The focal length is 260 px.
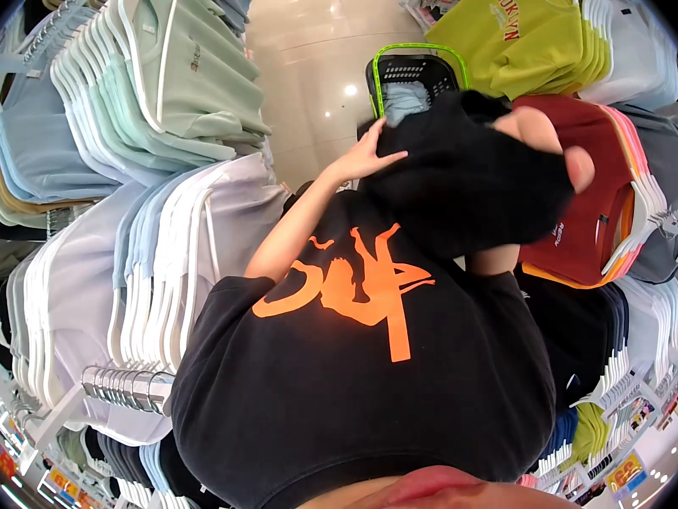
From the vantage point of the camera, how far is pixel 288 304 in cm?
24.0

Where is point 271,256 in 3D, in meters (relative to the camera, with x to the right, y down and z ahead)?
(-0.090, 0.002, 0.346)

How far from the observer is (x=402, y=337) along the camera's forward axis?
0.215 m

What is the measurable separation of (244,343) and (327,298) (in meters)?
0.088

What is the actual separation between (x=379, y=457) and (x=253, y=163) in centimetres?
57.7

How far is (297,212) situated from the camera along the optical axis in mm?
363

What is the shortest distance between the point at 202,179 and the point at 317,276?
10.99 inches

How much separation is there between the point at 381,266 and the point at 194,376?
0.761 ft

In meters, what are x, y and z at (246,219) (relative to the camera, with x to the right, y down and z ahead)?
(-0.206, -0.079, 0.559)

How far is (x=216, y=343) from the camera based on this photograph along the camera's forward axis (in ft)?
0.731

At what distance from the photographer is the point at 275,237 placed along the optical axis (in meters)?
0.361

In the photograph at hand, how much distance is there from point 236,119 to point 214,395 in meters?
0.560

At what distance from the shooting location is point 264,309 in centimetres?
24.7

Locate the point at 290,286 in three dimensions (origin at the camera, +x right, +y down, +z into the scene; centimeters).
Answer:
(-4.8, 3.2, 26.1)

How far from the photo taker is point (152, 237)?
1.043 ft

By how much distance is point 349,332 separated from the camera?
218 mm

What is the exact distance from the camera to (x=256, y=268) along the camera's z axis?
0.350 metres

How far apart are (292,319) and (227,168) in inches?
13.33
